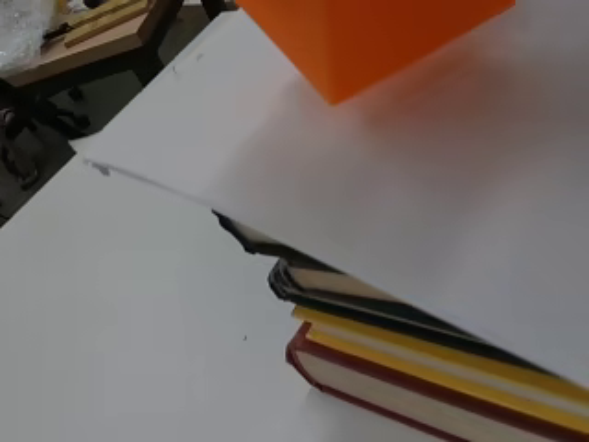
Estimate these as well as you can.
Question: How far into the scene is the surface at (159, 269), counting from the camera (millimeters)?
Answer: Approx. 398 mm

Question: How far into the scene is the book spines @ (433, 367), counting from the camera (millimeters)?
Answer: Approx. 214 mm

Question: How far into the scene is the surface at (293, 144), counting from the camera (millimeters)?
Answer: Approx. 142 mm

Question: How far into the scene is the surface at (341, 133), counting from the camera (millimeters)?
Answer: Approx. 138 mm

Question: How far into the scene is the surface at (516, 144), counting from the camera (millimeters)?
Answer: Approx. 116 mm

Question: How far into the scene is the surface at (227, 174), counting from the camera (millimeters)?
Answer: Approx. 142 mm

